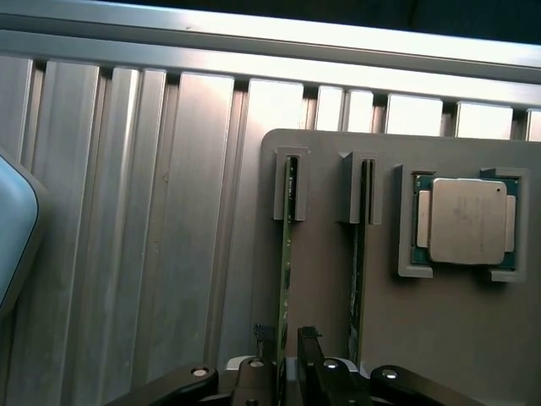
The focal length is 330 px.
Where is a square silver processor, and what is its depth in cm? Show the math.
Position in the image: (468, 207)
Edges: (466, 264), (469, 179)
Apparent size = √((469 − 466)² + (264 − 179)²) = 85 px
True size ≈ 4.2 cm
Distance = focal length × true size ÷ apparent size = 330 × 4.2 ÷ 85 = 16.3 cm
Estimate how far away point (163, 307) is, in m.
0.187
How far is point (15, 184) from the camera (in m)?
0.154
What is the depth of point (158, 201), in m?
0.190
